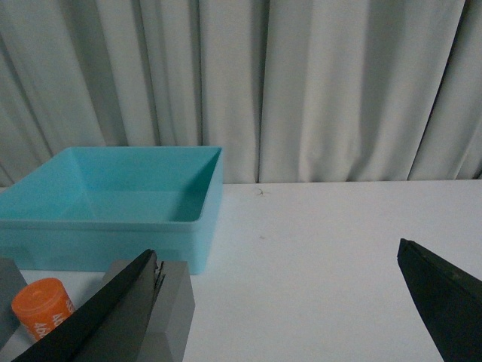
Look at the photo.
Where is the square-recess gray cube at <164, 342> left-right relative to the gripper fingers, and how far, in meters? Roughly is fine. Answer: left 0.08 meters
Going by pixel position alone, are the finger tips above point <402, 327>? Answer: yes
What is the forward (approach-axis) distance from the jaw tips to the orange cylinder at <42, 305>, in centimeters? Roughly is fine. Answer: 12 centimeters
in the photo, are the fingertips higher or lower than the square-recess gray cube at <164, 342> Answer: higher
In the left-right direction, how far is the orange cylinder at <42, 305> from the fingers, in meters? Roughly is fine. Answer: left 0.21 meters
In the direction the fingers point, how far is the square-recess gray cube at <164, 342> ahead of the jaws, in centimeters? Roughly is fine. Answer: 9 centimeters
